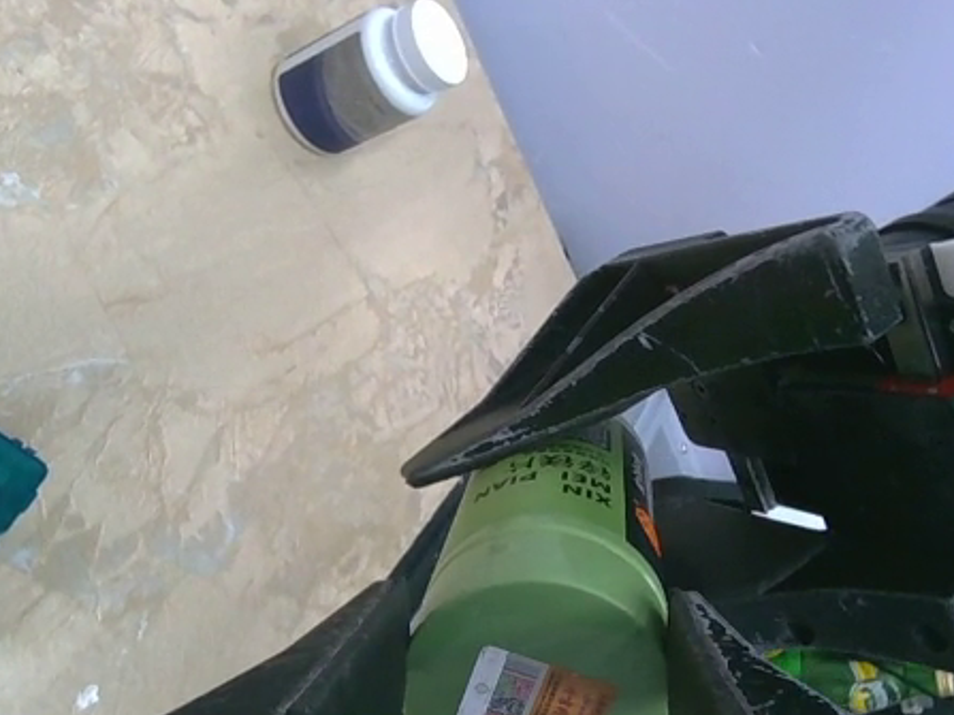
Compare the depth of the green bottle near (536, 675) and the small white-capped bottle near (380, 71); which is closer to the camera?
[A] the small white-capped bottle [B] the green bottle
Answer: B
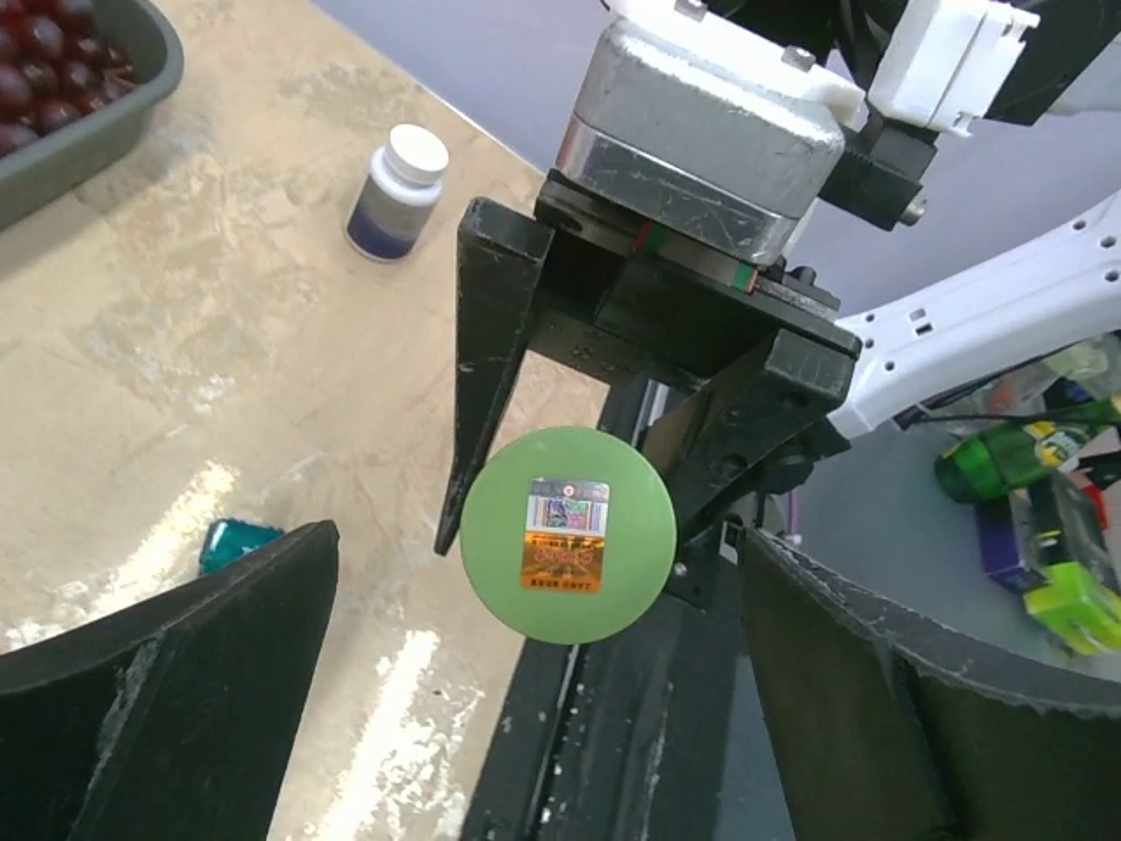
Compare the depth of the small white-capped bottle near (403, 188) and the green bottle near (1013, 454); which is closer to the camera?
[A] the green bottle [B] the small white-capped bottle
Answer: B
